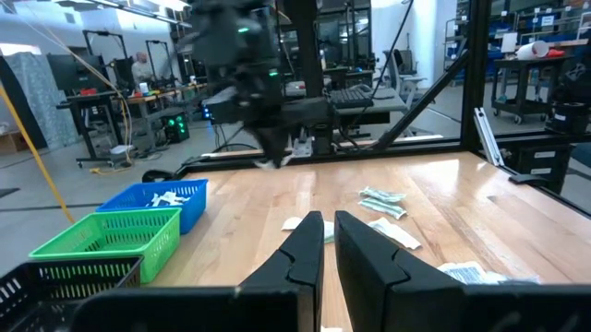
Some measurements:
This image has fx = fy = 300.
What distance is the spot at pixel [137, 108] from the camera at, in meters? -> 4.21 meters
What distance is the spot at pixel [506, 66] from the camera at, in meters? -> 3.41 meters
What distance is the spot at pixel [244, 101] from the camera at, in meters? -> 0.36 meters
What distance is the spot at pixel [136, 37] from the camera at, in meters? -> 4.32 meters
What distance is the spot at pixel [126, 23] from the camera at, in meters? -> 4.22 meters
What distance is the spot at pixel [201, 221] from the camera at, in meters? -> 0.52 meters
